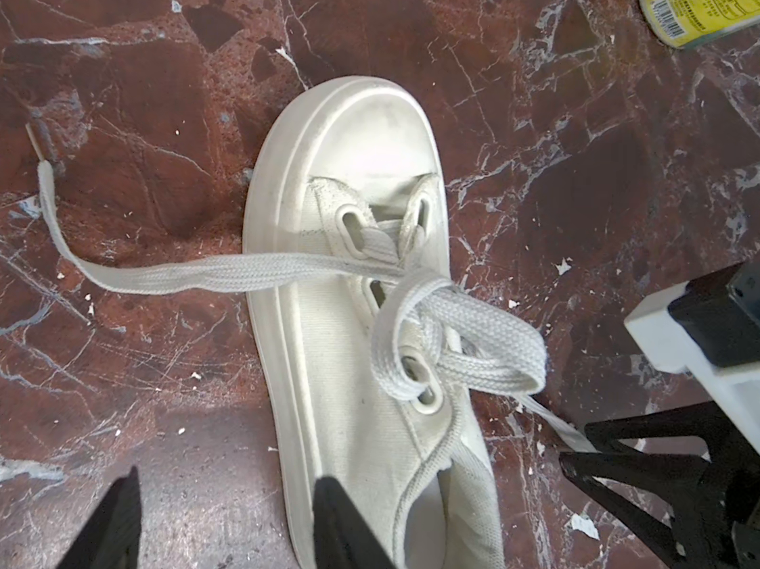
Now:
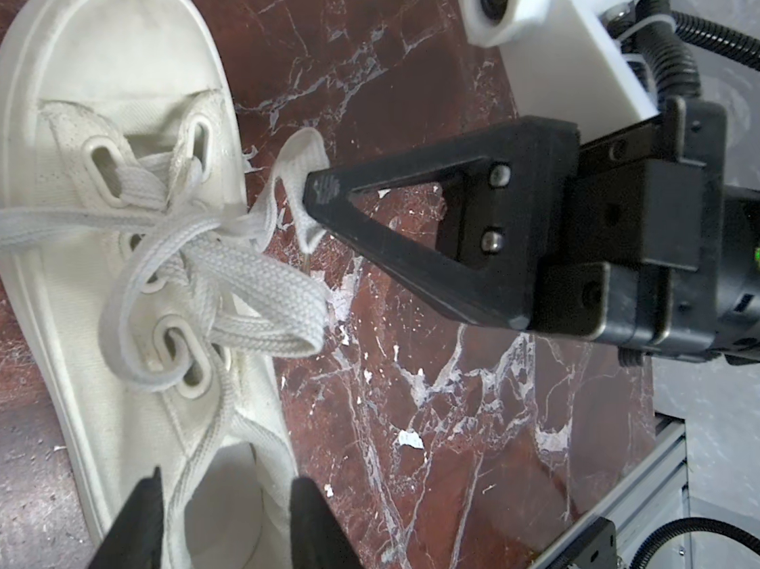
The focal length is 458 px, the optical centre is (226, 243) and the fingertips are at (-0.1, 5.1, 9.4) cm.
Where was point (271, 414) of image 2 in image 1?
[479, 446]
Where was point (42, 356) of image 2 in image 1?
[284, 367]
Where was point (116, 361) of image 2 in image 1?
[387, 371]
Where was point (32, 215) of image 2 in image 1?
[302, 259]
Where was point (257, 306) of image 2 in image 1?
[487, 347]
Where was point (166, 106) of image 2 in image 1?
[397, 184]
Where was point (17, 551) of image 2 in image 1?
[235, 528]
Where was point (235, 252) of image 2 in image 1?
[469, 302]
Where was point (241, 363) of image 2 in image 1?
[458, 396]
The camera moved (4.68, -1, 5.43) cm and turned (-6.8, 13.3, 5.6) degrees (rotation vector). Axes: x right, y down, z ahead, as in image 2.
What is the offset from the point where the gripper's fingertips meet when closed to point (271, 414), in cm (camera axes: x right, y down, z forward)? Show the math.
In image 1: (479, 446)
Lens distortion: small
Corrected for the turn = (479, 446) rotated by (6.8, -13.3, -5.6) degrees = (361, 351)
Disparity in x = 361 - 271 = 90 px
Pixels from centre = 361 - 226 = 135 px
Depth = (focal length · move right - pixels from centre · move ahead) / disparity = (458 · 4.68 - 135 · 5.43) / 90 = (2143.44 - 733.05) / 90 = 1410.39 / 90 = 15.7 cm
Right of the camera ≈ 1.5 cm
Down from the camera ≈ 5.5 cm
Offset = (right, down, depth) - fingertips = (1.5, 5.5, 15.7) - (-0.1, 5.1, 9.4) = (1.6, 0.4, 6.3) cm
Would closing now pinch that exact spot? no
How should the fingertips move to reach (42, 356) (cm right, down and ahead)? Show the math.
In image 1: (284, 367)
Lens distortion: small
Corrected for the turn = (284, 367) rotated by (6.8, -13.3, -5.6) degrees = (186, 309)
Disparity in x = 186 - 42 = 144 px
Pixels from centre = 186 - 226 = -40 px
Depth = (focal length · move right - pixels from centre · move ahead) / disparity = (458 · 4.68 - (-40) · 5.43) / 144 = (2143.44 - (-217.2)) / 144 = 2360.64 / 144 = 16.4 cm
Right of the camera ≈ -6.6 cm
Down from the camera ≈ 3.8 cm
Offset = (right, down, depth) - fingertips = (-6.6, 3.8, 16.4) - (-0.1, 5.1, 9.4) = (-6.5, -1.3, 7.0) cm
Would closing now pinch that exact spot? no
